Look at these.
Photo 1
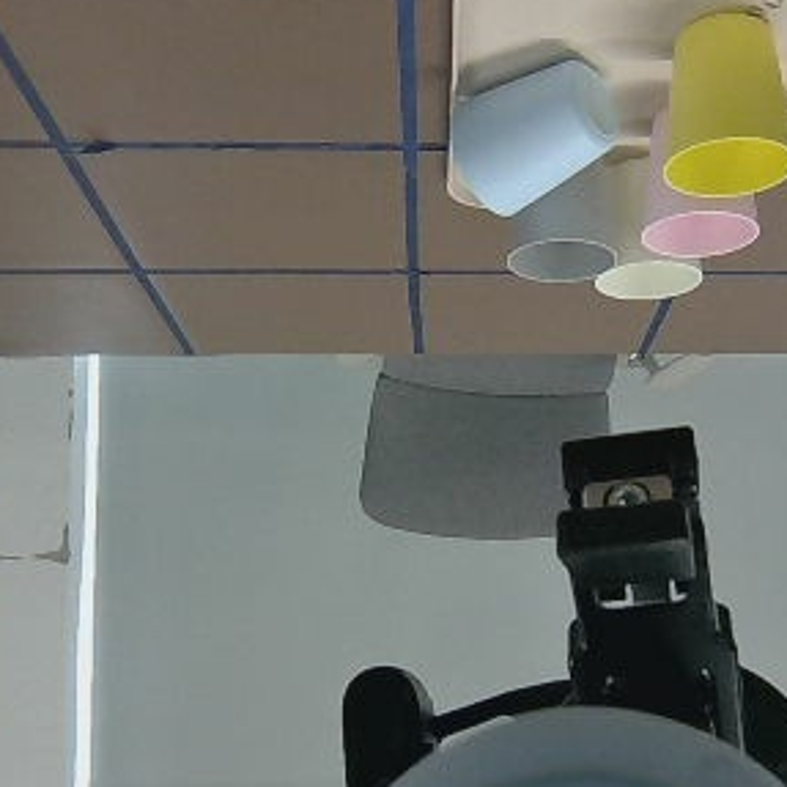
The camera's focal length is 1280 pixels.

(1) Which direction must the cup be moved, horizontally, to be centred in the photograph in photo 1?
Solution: Left
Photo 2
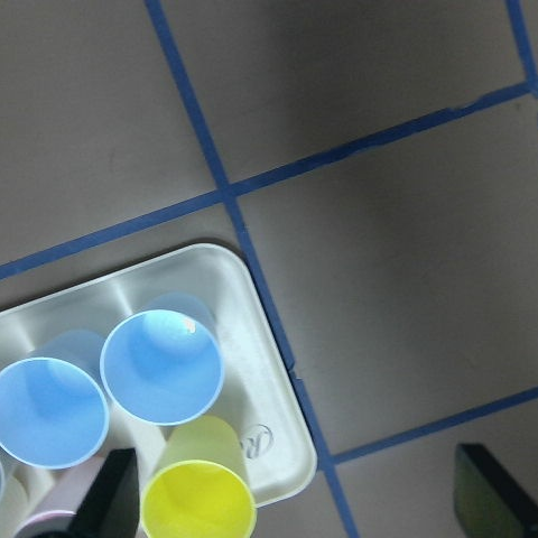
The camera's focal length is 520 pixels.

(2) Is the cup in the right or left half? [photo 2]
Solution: Left
